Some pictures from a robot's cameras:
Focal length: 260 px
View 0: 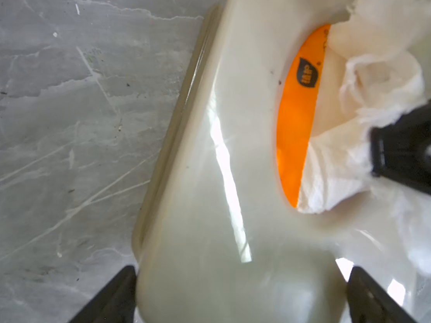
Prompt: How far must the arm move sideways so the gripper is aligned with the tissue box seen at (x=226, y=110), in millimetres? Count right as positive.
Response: -4

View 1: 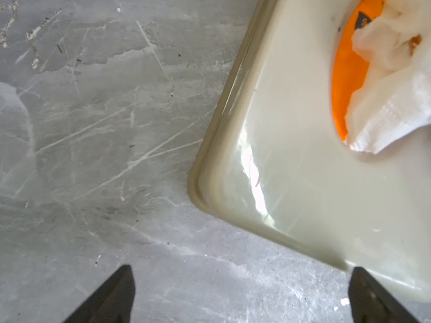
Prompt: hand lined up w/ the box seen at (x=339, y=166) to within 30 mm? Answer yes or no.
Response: No

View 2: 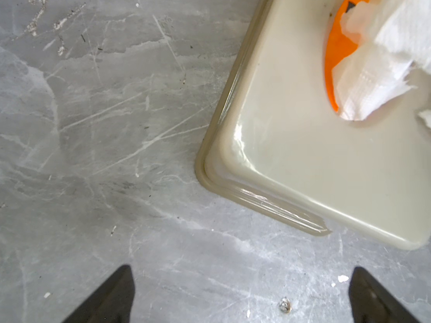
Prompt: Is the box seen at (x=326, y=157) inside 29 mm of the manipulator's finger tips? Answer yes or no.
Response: No

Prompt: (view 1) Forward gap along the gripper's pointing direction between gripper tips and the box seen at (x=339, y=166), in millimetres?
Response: 30

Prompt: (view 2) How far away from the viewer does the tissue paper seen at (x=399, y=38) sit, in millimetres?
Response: 99

